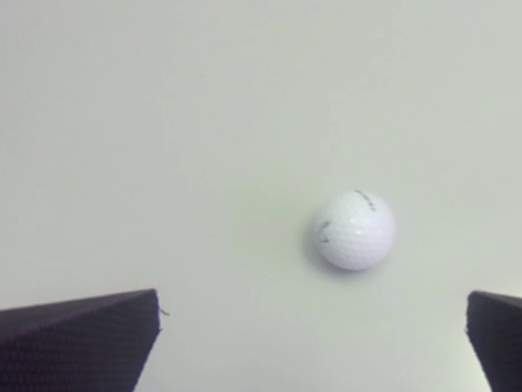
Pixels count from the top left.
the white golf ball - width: 4.2 cm
